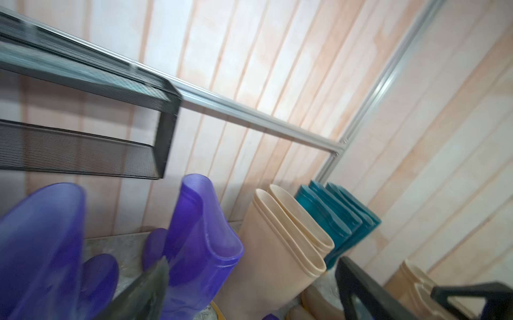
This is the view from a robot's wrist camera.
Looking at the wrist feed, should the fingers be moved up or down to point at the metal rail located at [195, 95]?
up
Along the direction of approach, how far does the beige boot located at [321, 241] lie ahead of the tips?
164mm
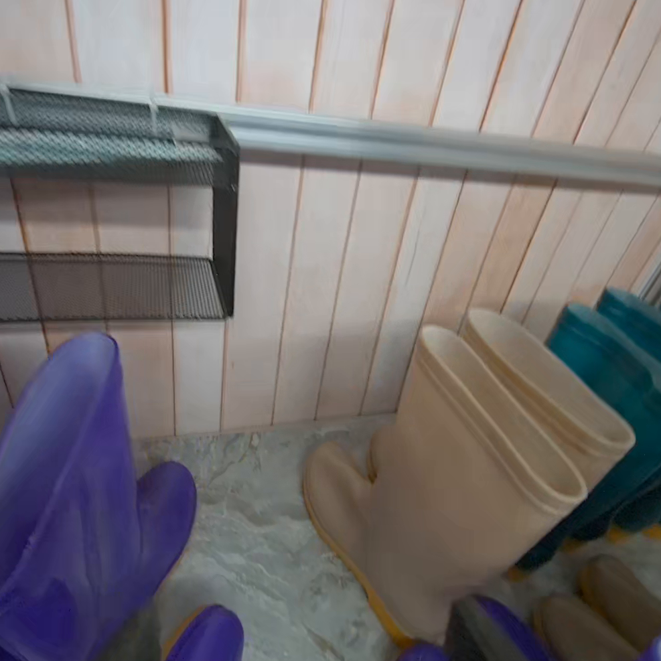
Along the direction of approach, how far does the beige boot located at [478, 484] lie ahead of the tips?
185mm
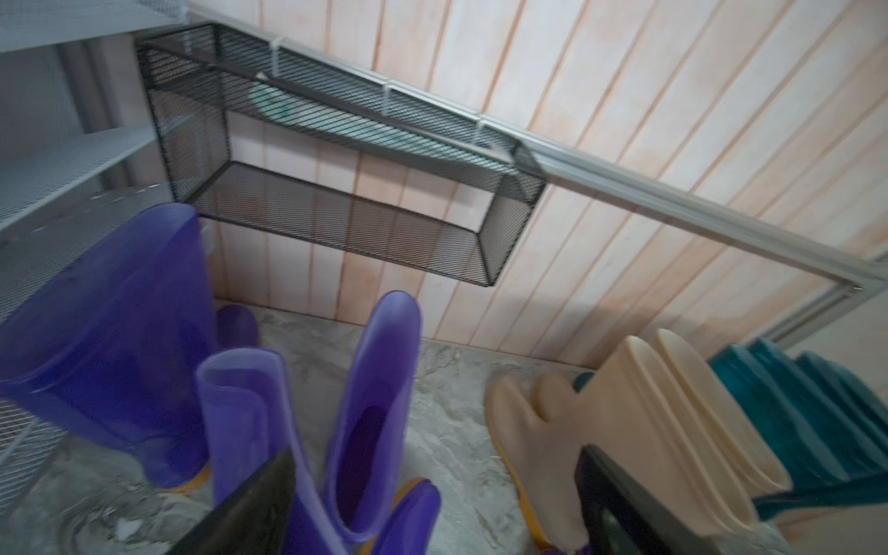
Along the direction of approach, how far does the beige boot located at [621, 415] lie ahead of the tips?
170mm
